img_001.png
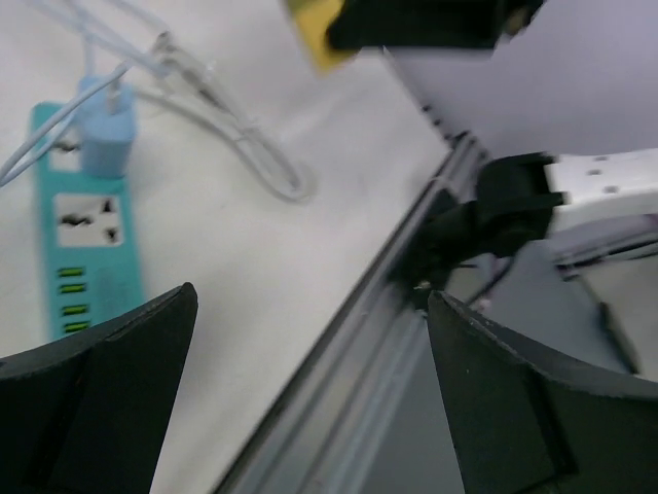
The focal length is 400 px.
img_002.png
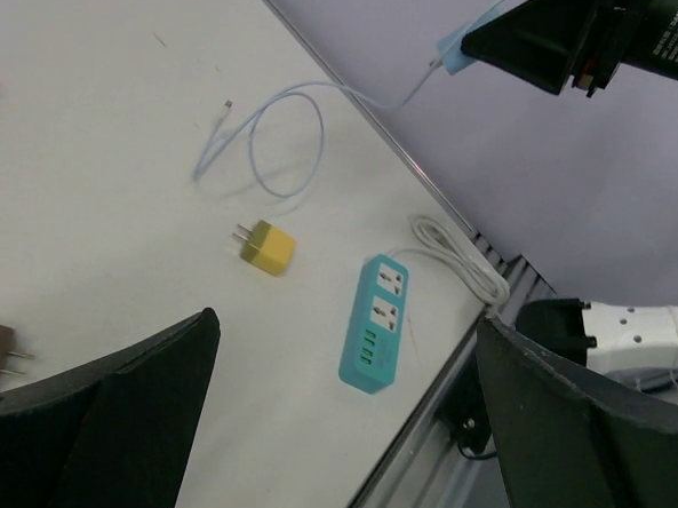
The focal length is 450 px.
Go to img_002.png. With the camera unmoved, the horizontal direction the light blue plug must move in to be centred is left.
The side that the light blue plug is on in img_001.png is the left.
